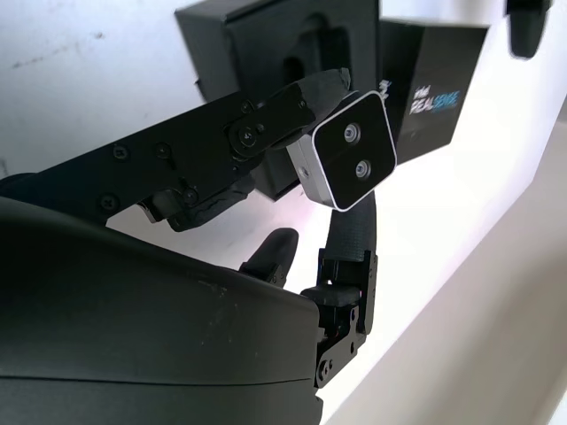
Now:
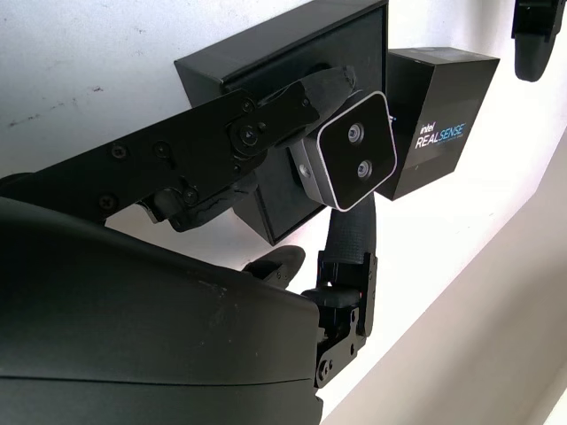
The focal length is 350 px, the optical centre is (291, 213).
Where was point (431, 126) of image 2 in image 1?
[426, 90]
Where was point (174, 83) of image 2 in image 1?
[175, 35]
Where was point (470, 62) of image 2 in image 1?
[460, 28]
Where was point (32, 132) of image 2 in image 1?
[36, 75]
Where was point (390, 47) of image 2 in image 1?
[381, 16]
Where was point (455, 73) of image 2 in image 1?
[446, 38]
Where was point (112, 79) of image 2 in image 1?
[115, 26]
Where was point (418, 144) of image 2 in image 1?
[413, 109]
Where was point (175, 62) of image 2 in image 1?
[176, 13]
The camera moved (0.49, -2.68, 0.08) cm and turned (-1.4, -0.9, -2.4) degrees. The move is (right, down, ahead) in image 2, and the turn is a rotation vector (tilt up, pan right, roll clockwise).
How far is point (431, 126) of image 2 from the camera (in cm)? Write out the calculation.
In image 1: (426, 90)
Lens distortion: small
Corrected for the turn = (426, 90) rotated by (1.4, 0.9, 2.4) degrees = (439, 85)
Parallax in y = 85 - 126 = -41 px
Pixels from centre = 85 - 213 = -128 px
Depth = (focal length * move down - pixels from centre * move ahead) / parallax = (350 * (-2.68) - (-128) * 0.08) / (-41) = (-938 - (-10.24)) / (-41) = -927.76 / (-41) = 22.6 cm
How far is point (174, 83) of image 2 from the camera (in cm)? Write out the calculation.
In image 1: (175, 35)
Lens distortion: small
Corrected for the turn = (175, 35) rotated by (1.4, 0.9, 2.4) degrees = (187, 20)
Parallax in y = 20 - 83 = -63 px
Pixels from centre = 20 - 213 = -193 px
Depth = (focal length * move down - pixels from centre * move ahead) / parallax = (350 * (-2.68) - (-193) * 0.08) / (-63) = (-938 - (-15.44)) / (-63) = -922.56 / (-63) = 14.6 cm
